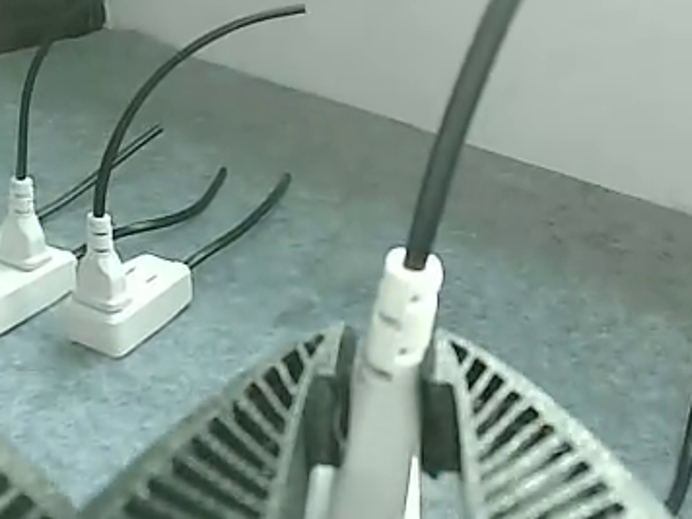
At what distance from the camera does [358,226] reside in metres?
0.472

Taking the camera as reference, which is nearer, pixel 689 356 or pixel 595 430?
pixel 595 430

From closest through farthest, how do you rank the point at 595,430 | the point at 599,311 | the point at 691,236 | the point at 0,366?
1. the point at 595,430
2. the point at 0,366
3. the point at 599,311
4. the point at 691,236

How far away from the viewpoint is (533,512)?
9.1 cm

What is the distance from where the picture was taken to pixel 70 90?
25.23 inches

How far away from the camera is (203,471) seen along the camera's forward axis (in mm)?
93

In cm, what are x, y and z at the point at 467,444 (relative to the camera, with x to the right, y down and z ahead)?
(1.4, 2.1, 10.1)

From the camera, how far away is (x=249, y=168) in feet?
1.745

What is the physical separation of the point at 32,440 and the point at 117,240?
0.145 meters

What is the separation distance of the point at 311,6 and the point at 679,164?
0.925 ft

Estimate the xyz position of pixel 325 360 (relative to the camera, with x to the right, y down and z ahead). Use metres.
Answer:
(-0.002, 0.013, 0.114)

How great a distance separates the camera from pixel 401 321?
110 mm

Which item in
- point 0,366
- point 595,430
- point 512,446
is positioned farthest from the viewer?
point 0,366

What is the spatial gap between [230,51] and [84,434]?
41.6 centimetres

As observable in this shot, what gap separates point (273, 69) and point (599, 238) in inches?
12.20

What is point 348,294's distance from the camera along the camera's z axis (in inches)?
16.34

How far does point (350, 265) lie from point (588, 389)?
0.446ft

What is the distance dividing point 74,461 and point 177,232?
0.163 meters

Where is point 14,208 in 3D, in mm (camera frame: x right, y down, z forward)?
(-141, -22, 393)

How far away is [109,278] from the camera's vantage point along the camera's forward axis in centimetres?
36.5

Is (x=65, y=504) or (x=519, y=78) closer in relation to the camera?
(x=65, y=504)

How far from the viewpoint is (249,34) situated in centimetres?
66.5

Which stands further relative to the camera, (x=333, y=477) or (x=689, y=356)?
(x=689, y=356)
